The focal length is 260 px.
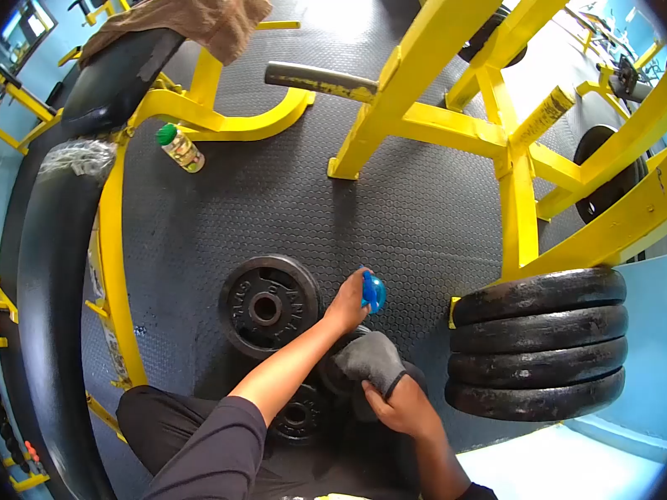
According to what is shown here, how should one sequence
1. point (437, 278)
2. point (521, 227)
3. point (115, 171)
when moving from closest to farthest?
point (115, 171), point (521, 227), point (437, 278)

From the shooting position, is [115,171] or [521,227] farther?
[521,227]

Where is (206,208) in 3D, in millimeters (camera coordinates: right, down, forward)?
(-391, -130, 716)

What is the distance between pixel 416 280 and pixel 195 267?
2.117 ft

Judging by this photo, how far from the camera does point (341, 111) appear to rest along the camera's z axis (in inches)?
31.23

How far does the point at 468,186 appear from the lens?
2.421 ft

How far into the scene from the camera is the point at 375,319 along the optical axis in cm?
67.3

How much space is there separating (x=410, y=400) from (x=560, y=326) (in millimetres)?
226

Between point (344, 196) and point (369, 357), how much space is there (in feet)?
1.569

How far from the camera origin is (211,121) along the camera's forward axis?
0.634 metres

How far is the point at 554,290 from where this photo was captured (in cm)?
21.5

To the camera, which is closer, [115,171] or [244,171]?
[115,171]

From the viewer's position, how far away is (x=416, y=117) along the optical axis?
0.428m

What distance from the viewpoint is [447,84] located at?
0.802 meters

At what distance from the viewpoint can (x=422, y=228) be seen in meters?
0.712

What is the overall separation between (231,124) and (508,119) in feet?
2.539

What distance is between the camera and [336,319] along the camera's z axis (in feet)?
1.555

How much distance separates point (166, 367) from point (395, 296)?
2.464 ft

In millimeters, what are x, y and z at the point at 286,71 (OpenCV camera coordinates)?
(-80, -308, 360)

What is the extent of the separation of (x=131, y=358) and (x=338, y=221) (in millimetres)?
653

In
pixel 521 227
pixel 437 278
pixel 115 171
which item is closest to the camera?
pixel 115 171

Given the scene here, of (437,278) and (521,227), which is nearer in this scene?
(521,227)

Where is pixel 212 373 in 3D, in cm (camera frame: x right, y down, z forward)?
(-35.5, 36.1, 62.8)
